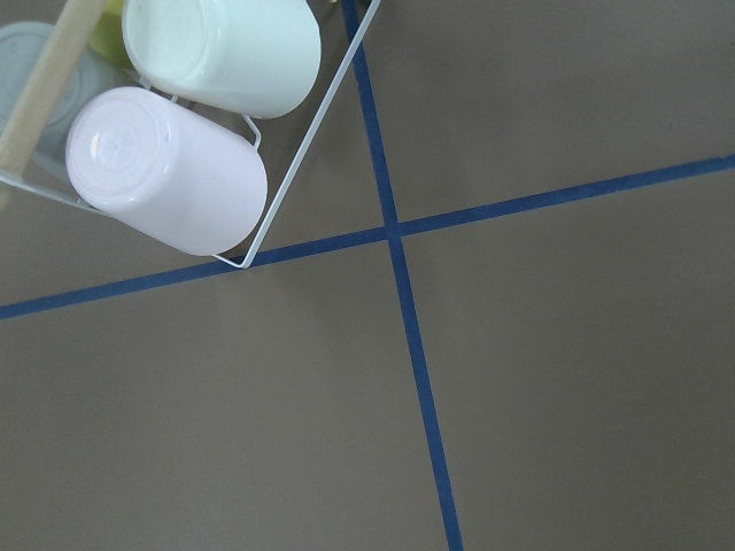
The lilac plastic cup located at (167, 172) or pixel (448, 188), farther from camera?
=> pixel (448, 188)
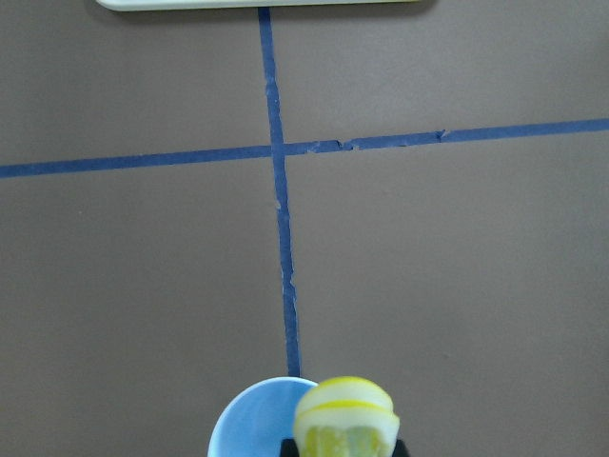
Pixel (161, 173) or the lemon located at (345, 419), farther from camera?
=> pixel (161, 173)
